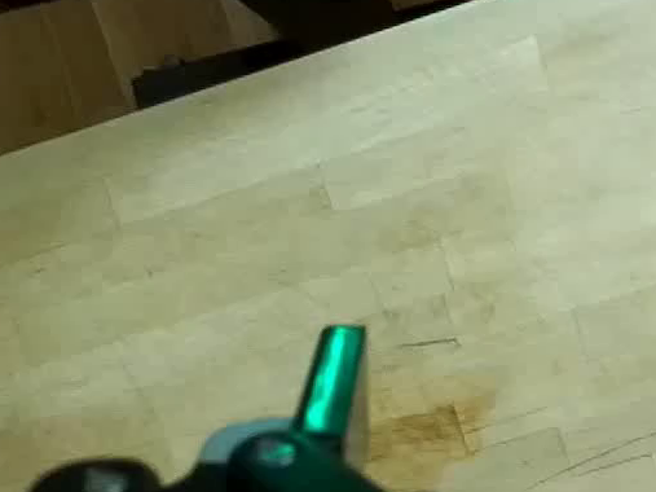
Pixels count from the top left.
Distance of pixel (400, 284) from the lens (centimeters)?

roughly 40.8 cm

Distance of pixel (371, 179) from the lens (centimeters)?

roughly 40.6 cm

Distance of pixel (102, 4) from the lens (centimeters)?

roughly 129.5 cm

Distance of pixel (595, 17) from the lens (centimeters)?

roughly 38.6 cm

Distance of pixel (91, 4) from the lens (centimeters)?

roughly 129.7 cm

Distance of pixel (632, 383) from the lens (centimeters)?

roughly 39.3 cm

